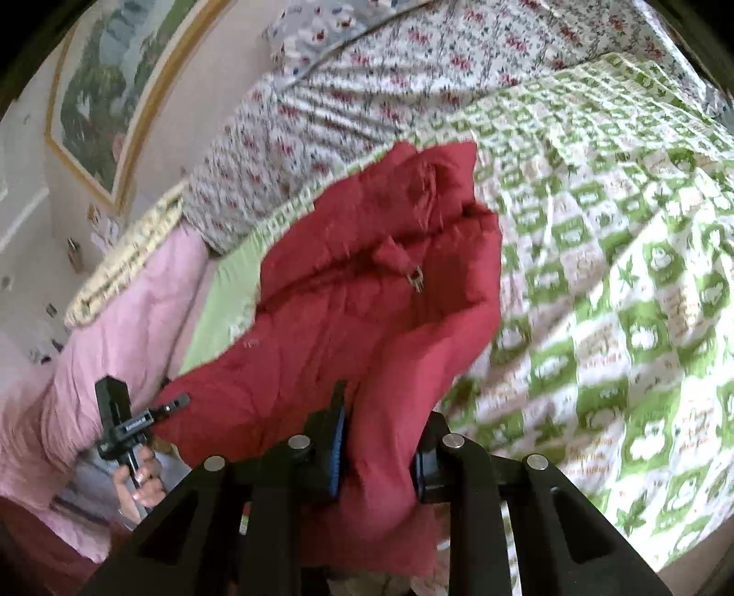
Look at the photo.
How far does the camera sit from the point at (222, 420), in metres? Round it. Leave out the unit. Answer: 0.30
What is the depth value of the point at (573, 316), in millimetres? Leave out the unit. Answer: 160
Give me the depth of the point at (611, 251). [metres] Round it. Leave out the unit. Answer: 0.17
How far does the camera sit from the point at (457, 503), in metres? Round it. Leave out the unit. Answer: 0.06
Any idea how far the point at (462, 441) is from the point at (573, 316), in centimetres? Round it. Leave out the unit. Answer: 14
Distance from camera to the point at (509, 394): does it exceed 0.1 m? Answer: yes
